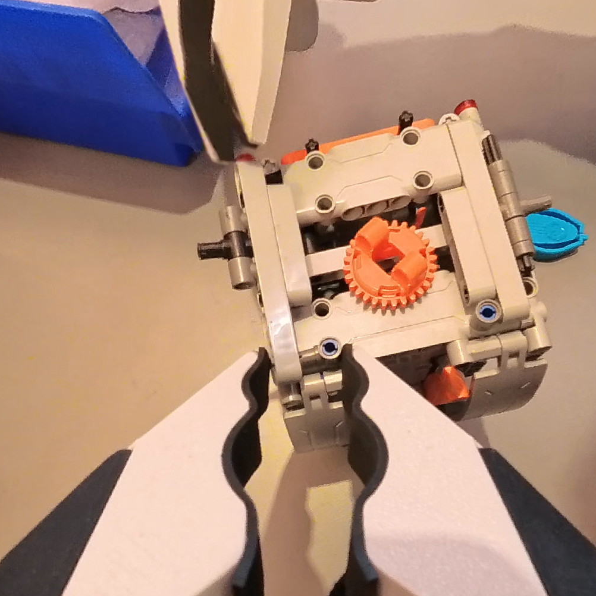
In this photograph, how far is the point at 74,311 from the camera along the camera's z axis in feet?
0.905

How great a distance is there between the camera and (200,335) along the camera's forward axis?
0.264m

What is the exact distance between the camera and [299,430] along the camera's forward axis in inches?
6.12

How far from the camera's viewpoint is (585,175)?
0.282 metres

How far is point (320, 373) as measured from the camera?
5.73 inches

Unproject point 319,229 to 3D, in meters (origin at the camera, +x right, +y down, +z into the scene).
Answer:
(0.007, -0.019, 0.161)

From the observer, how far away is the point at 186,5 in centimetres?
17.0

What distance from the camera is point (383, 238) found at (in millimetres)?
151

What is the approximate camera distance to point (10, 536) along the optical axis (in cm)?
22.8

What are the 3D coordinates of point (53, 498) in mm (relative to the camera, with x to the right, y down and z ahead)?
(-127, 106, 234)

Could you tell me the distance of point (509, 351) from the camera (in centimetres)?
13.9

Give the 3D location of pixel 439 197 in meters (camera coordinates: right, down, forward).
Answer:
(0.043, -0.028, 0.156)
